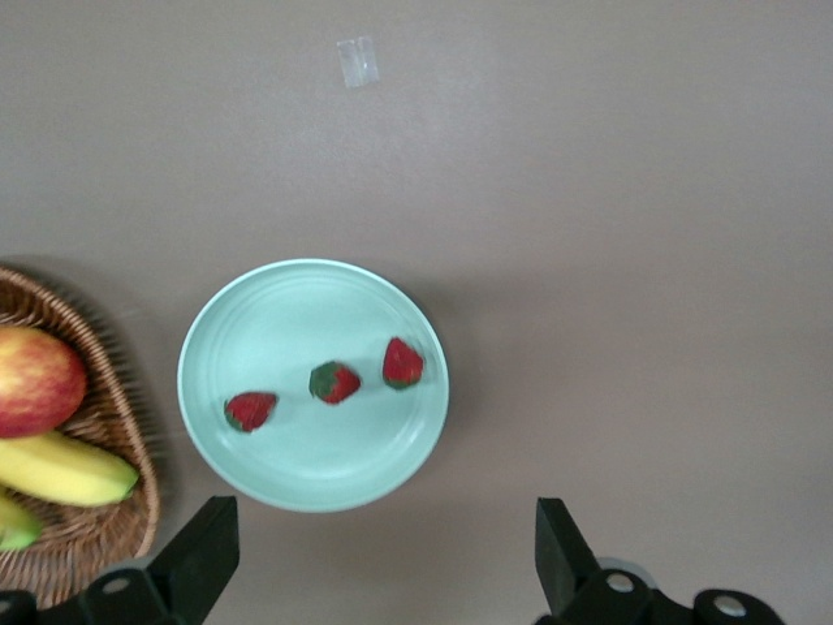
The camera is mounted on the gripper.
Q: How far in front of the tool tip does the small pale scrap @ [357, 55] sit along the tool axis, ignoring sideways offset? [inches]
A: 7.9 in
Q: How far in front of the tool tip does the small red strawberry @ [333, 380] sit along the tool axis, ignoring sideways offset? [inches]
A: 7.9 in
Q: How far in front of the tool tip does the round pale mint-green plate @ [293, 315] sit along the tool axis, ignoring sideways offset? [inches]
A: 8.7 in
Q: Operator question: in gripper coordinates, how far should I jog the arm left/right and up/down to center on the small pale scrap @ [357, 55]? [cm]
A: 3.4 cm to the left, then 22.6 cm up
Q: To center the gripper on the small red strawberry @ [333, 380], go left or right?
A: left
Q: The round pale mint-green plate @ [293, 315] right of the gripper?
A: no
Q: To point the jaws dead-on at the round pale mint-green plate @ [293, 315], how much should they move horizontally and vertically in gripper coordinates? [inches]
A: 3.4 in to the left, then 1.8 in up
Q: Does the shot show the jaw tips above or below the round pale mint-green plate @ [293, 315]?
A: below
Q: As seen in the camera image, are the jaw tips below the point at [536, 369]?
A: yes
